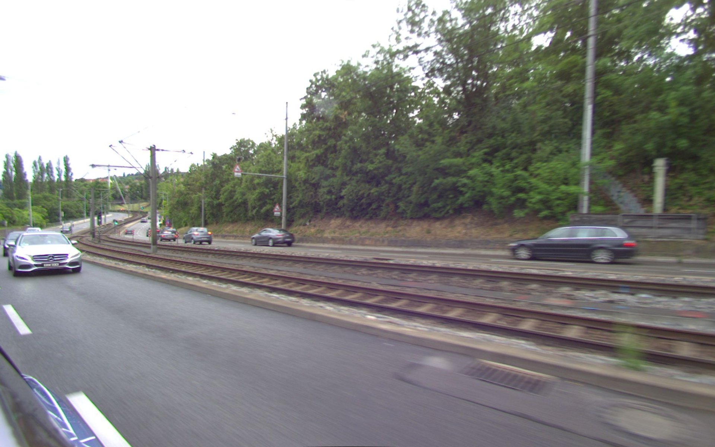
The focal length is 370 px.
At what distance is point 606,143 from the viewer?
2052 cm

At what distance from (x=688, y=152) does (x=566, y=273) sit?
11.7 metres

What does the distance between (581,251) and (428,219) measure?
1058 centimetres

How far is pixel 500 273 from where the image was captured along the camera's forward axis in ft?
30.3

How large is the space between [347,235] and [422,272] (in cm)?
1654

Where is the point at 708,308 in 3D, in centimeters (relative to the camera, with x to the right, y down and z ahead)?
(589, 140, 615)

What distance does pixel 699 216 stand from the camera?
1408 centimetres

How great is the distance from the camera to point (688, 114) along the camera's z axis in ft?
49.0

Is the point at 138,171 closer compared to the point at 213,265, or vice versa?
the point at 213,265

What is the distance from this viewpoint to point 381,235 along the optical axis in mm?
24735

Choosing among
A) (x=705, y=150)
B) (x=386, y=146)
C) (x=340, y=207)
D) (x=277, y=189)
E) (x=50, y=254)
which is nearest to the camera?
(x=50, y=254)

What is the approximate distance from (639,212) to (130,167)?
26.7 m

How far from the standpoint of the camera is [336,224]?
29861mm

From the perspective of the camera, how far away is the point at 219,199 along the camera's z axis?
5202 centimetres

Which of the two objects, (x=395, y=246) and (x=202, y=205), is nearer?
(x=395, y=246)

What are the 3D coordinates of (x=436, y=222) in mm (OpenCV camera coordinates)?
(5217, 43, 22917)

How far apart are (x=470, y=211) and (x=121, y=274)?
17.7 meters

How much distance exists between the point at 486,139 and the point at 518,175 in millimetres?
2668

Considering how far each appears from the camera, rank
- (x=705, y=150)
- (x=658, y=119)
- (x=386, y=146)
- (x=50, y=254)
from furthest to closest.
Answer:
(x=386, y=146) → (x=658, y=119) → (x=705, y=150) → (x=50, y=254)

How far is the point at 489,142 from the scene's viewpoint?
69.0 feet

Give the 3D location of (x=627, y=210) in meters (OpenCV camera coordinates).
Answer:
(12.31, -0.52, 16.61)

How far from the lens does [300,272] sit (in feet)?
40.1

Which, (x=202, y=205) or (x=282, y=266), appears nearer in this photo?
(x=282, y=266)
